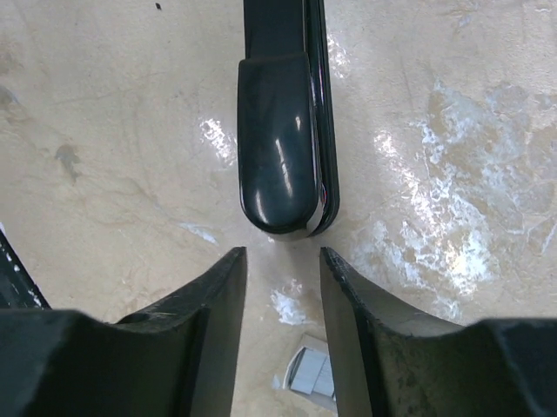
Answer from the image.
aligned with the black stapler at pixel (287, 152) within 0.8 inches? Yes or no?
no
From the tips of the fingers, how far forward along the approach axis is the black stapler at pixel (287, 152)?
0.8 centimetres in the pointing direction.
